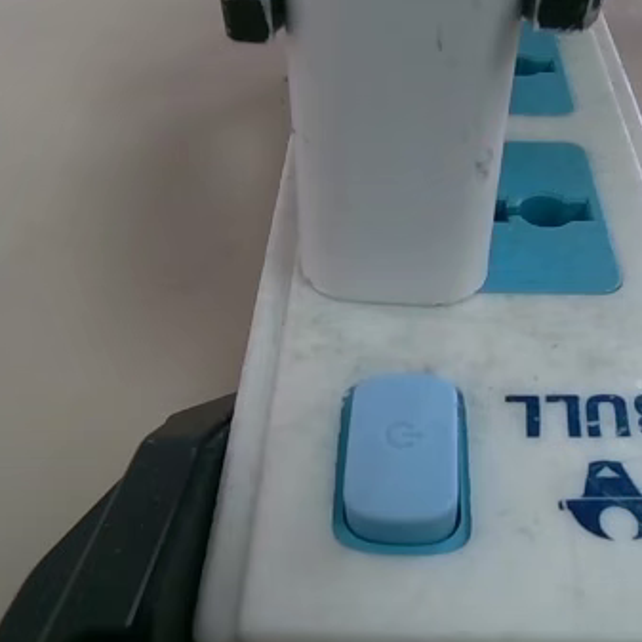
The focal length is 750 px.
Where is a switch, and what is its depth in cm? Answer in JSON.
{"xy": [404, 423], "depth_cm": 7.7}
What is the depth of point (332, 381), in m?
0.09
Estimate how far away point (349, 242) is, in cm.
8.8
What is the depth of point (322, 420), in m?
0.08
